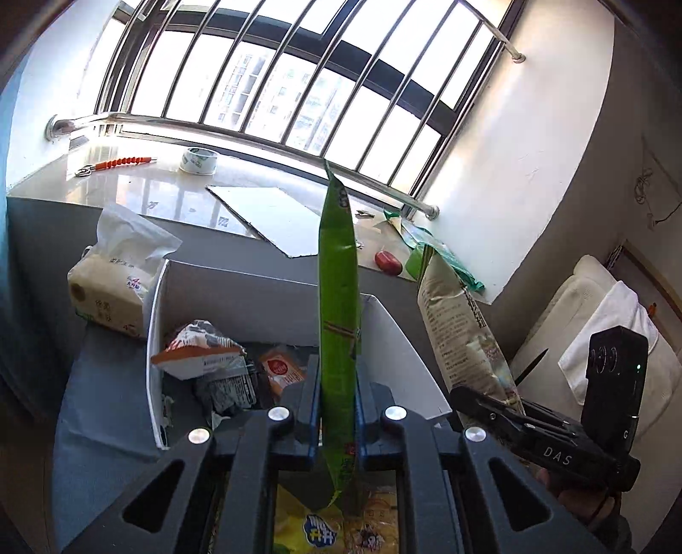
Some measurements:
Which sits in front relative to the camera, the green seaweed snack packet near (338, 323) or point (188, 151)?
The green seaweed snack packet near (338, 323).

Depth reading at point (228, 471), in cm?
Approximately 6.4 cm.

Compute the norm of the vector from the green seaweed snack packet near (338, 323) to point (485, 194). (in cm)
Approximately 87.4 cm.

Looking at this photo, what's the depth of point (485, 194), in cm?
Approximately 72.7 cm.

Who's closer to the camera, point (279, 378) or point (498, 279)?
Point (279, 378).

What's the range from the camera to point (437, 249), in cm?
Approximately 74.3 cm.

